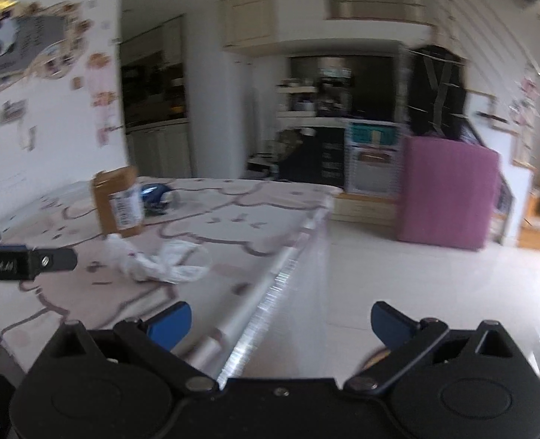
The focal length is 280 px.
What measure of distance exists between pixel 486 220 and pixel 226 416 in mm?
2146

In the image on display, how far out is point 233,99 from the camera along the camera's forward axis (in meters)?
2.301

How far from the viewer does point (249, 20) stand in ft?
6.001

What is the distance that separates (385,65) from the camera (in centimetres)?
197.7

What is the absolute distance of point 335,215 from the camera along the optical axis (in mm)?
2247

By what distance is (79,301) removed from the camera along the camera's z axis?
1.026ft

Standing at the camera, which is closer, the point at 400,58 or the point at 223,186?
the point at 223,186

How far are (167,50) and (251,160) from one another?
1.437 m

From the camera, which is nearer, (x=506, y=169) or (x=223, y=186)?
(x=223, y=186)

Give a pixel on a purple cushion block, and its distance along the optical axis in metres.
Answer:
[447,196], 1.620 metres

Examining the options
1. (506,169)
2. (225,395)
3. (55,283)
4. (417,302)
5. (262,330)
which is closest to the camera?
(225,395)

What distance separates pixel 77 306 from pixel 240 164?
7.725 feet

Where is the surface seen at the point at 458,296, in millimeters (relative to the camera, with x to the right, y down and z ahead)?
(1058, 422, 1269)

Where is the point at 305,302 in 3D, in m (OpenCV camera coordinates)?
(0.065, 0.152, 0.494)

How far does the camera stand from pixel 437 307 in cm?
122.3

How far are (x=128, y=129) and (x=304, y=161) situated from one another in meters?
2.048

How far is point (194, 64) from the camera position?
2177 millimetres

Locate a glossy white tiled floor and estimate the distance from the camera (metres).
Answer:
(427, 274), 1.490 metres

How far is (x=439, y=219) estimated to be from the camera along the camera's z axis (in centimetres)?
168.9
